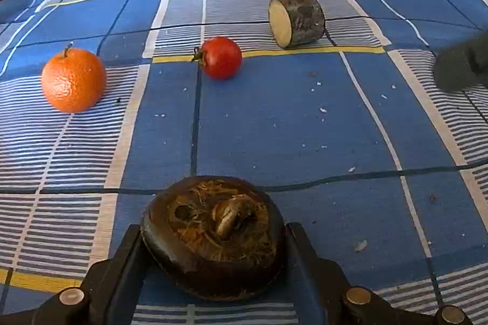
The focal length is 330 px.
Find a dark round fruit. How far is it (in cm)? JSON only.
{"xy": [214, 243], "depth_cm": 9.7}
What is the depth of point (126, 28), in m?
0.26
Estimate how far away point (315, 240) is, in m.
0.12
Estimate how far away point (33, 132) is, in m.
0.18
